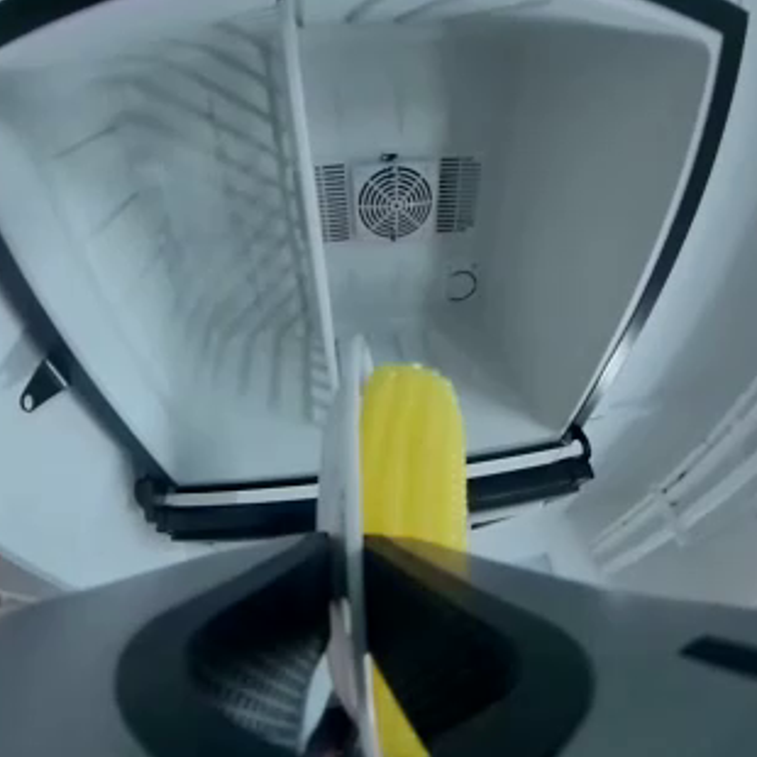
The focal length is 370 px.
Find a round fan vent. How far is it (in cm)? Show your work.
Position in the image: (394, 199)
Edge pixels: (386, 238), (403, 167)
Apparent size = √((403 - 386)² + (238 - 167)²) = 73 px
Physical size ≈ 8.0 cm
Distance from the camera = focal length × physical size / apparent size = 370 × 8.0 / 73 = 40.5 cm
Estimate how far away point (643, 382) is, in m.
1.53
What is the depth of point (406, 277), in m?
0.45
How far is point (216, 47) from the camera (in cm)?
25.4
